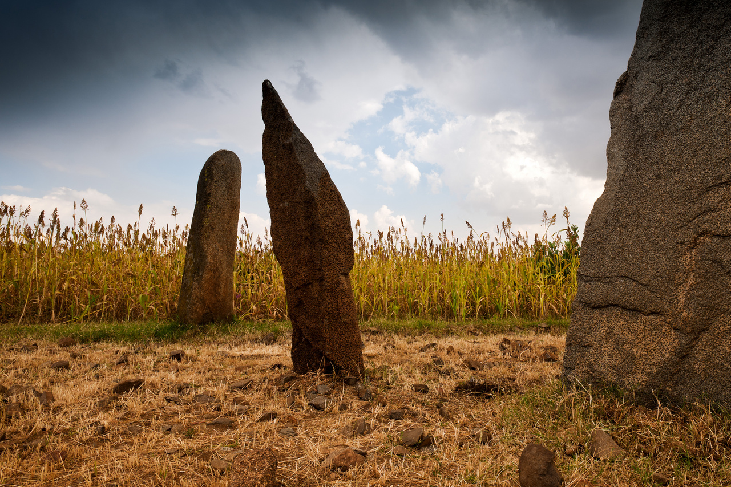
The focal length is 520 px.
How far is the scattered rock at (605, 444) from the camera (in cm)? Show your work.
Edges: (595, 429), (622, 458)
Actual size ≈ 20.3 cm
Size in pixels = √((622 - 595)² + (458 - 429)²) = 40 px
Depth = focal length × actual size / size in pixels = 520 × 20.3 / 40 = 263.9 cm
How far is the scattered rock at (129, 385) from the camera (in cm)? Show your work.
Edges: (112, 391), (143, 380)
Actual size ≈ 24.1 cm
Size in pixels = √((143 - 112)² + (391 - 380)²) = 33 px
Depth = focal length × actual size / size in pixels = 520 × 24.1 / 33 = 379.8 cm
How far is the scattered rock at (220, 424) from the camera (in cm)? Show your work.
Edges: (206, 424), (234, 422)
Actual size ≈ 17.0 cm
Size in pixels = √((234 - 206)² + (424 - 422)²) = 28 px
Depth = focal length × actual size / size in pixels = 520 × 17.0 / 28 = 315.7 cm
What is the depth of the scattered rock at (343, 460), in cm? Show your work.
Edges: (323, 466), (359, 454)
Actual size ≈ 19.0 cm
Size in pixels = √((359 - 323)² + (466 - 454)²) = 38 px
Depth = focal length × actual size / size in pixels = 520 × 19.0 / 38 = 260.0 cm
